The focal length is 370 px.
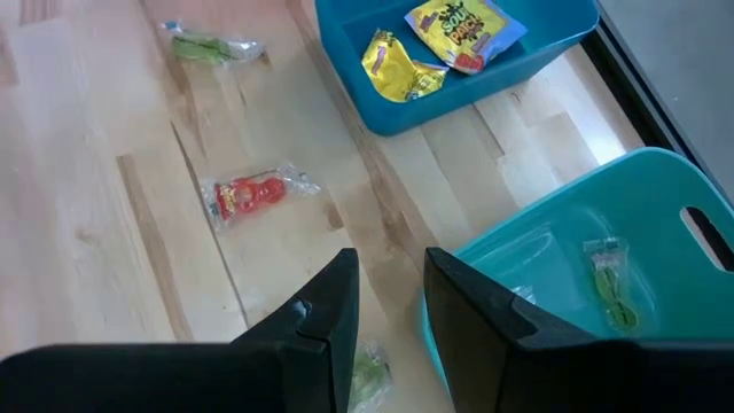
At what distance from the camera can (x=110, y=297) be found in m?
0.241

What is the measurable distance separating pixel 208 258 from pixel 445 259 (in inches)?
8.07

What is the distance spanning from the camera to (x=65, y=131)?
10.43 inches

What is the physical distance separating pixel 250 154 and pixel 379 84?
0.367 ft

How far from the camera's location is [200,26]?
30.0cm

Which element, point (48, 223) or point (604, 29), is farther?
point (604, 29)

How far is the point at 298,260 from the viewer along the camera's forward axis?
262mm

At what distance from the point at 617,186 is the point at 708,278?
0.080m

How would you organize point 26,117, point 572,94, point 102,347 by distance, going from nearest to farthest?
point 102,347 < point 26,117 < point 572,94

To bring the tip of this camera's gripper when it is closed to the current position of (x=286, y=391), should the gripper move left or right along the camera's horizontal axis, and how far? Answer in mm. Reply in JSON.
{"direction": "left", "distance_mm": 18}

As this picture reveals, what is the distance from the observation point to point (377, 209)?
27.9cm

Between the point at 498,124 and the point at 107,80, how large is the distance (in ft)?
1.011

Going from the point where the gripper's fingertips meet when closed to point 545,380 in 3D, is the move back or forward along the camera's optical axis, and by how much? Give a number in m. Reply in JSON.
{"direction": "back", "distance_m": 0.058}

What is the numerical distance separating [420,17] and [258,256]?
236 millimetres

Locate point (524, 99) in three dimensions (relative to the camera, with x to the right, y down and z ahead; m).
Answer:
(0.137, -0.091, 0.320)

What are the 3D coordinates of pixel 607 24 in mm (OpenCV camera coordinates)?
(217, -161, 331)

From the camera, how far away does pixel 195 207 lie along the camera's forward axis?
0.263 metres

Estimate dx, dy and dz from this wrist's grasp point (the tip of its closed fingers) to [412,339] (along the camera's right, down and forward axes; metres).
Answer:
(0.022, 0.074, 0.148)

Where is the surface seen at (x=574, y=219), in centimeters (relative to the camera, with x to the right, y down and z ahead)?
(16.2, 1.1, 28.9)

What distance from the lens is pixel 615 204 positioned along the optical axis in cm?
27.7

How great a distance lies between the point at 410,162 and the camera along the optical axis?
29.2 cm

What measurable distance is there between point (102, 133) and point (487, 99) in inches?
11.83

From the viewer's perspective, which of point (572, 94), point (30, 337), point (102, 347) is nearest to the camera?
point (102, 347)

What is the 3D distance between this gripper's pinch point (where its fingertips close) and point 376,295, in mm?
160

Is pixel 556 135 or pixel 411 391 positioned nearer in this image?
pixel 411 391

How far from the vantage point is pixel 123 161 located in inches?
10.42
